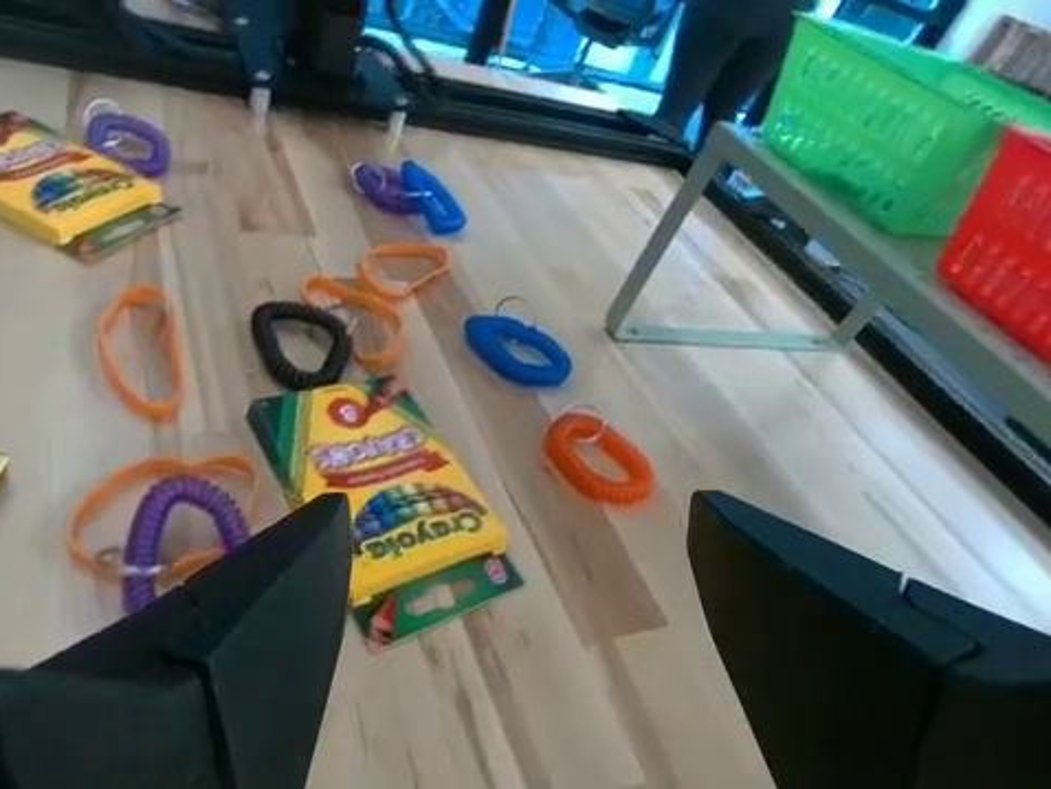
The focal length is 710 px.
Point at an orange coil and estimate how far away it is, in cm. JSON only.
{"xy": [577, 429], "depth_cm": 35.8}
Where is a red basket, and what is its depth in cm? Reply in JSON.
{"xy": [1047, 262], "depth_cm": 25.0}
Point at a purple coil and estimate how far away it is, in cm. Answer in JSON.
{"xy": [113, 128], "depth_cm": 42.7}
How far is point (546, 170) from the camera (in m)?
0.61
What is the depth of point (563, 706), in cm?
25.0
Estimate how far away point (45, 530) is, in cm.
23.6
